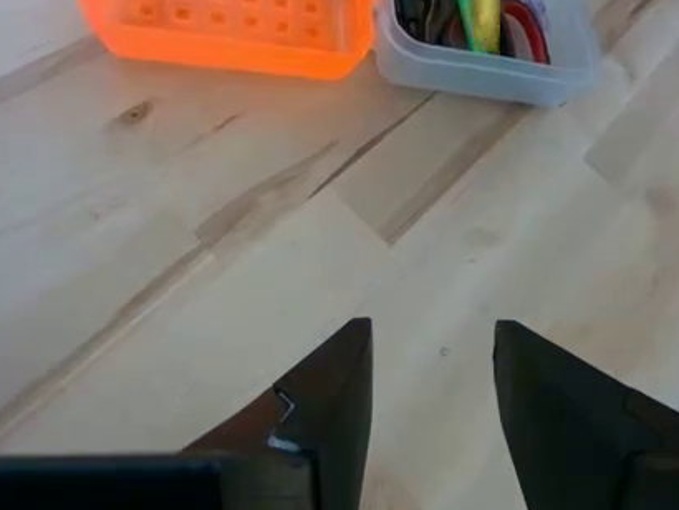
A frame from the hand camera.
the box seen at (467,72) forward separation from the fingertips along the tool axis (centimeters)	20.2
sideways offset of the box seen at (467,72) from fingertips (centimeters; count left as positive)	-3.3
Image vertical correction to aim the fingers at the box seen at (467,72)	up
